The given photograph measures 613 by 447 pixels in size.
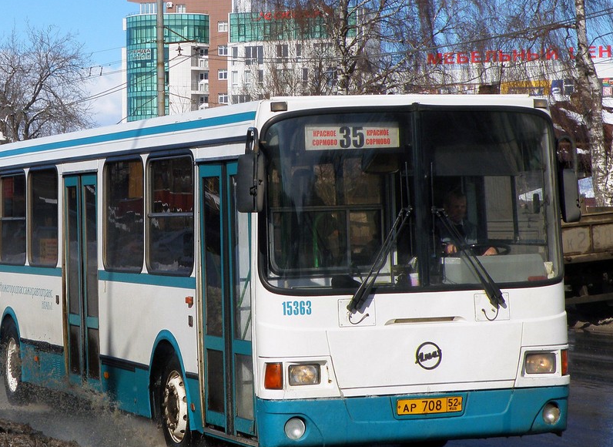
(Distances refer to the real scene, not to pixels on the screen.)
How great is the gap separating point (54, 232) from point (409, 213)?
491 cm

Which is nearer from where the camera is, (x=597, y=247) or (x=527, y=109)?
(x=527, y=109)

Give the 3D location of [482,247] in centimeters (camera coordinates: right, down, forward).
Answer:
(115, 16, 705)

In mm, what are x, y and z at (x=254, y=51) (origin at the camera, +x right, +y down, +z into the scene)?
(-1879, -6224, 38722)

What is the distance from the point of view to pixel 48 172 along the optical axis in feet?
35.4

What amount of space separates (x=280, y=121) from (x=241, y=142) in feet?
1.72

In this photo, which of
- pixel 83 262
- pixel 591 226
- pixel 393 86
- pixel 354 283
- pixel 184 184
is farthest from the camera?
pixel 393 86

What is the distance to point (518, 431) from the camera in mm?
6967

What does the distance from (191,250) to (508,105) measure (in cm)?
255

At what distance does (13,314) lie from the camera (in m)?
11.8

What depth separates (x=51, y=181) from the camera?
1071 centimetres

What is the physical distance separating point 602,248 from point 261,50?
1833 centimetres

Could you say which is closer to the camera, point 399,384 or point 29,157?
point 399,384

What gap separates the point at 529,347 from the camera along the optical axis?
703 centimetres

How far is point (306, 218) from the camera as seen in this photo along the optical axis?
22.3 ft

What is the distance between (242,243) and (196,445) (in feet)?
5.76

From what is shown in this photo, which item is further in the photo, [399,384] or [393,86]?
[393,86]

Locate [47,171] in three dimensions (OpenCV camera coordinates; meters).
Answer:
(-2.63, -0.53, 10.82)

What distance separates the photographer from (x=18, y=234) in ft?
38.1

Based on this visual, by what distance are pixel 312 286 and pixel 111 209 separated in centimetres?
325

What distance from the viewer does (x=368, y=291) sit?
6.75m

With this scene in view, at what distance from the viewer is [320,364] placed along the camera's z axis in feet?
21.9

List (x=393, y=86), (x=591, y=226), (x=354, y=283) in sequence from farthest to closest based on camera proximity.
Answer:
1. (x=393, y=86)
2. (x=591, y=226)
3. (x=354, y=283)
